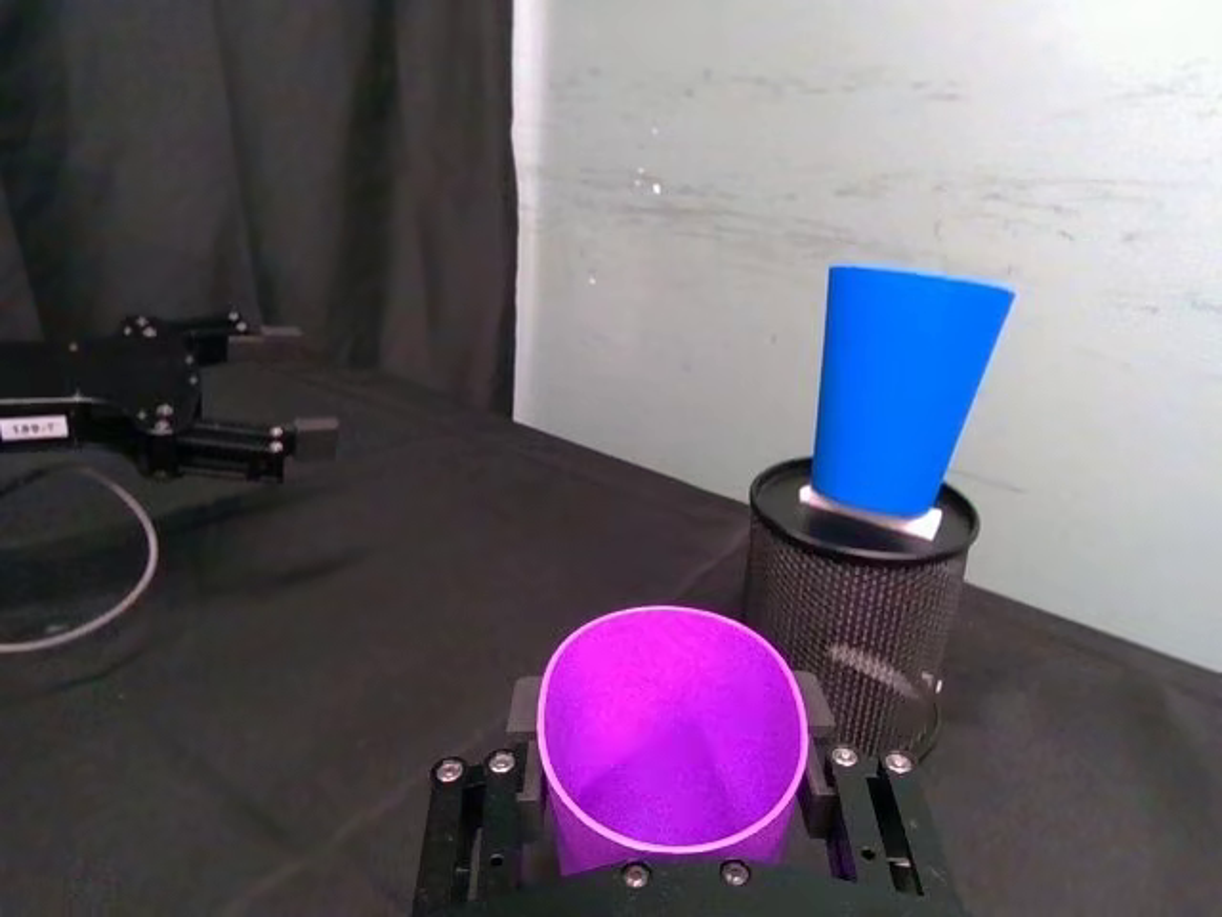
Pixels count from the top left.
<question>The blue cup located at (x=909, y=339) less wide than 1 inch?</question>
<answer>No.</answer>
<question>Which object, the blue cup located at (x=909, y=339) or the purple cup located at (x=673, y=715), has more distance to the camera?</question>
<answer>The blue cup.</answer>
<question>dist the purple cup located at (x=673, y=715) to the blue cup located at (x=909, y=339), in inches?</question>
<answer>5.8 inches.</answer>
